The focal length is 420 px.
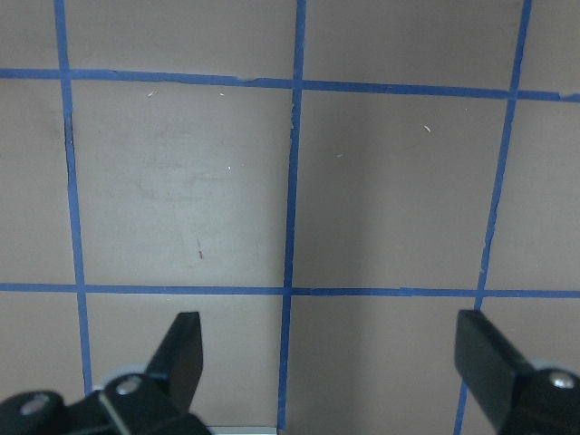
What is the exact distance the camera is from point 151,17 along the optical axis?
42.8cm

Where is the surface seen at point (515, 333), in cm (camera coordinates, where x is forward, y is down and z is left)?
(54.9, 15.3, -28.3)

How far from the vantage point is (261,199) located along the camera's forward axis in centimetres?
48.2

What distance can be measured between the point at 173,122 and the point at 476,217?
36.4 cm

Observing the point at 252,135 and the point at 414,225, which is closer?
the point at 252,135

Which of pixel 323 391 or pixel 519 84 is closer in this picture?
pixel 519 84

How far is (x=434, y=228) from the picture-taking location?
1.655 ft

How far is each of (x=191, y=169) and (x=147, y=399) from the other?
39.4 centimetres

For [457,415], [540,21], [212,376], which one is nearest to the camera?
[540,21]

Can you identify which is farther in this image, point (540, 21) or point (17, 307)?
point (17, 307)

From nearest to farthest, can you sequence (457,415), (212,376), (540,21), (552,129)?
(540,21)
(552,129)
(212,376)
(457,415)

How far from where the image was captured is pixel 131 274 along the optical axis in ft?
1.62

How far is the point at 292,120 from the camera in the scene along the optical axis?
1.518ft

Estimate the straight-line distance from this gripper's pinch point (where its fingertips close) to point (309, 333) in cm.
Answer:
38.5

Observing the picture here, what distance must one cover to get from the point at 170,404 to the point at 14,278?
19.49 inches

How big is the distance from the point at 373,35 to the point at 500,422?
41.9cm

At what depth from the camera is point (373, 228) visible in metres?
0.50

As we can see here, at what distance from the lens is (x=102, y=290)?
0.50m

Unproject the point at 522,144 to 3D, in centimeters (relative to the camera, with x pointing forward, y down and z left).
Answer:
(48.6, -8.2, -25.9)

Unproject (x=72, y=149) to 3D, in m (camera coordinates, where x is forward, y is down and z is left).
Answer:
(0.455, -0.071, 0.241)

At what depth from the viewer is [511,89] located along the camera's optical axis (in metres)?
0.47

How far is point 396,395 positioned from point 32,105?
55.3 cm

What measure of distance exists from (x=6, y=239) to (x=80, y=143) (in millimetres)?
142

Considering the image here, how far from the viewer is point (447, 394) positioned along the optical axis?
56.5cm

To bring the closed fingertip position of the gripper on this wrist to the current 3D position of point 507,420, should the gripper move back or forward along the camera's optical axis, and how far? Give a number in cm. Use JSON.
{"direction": "back", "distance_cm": 7.4}

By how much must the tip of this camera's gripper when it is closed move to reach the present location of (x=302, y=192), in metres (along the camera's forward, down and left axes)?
(0.324, -0.066, 0.006)

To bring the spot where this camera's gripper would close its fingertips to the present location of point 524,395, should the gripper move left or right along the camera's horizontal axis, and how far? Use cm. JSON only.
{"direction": "right", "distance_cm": 4.2}
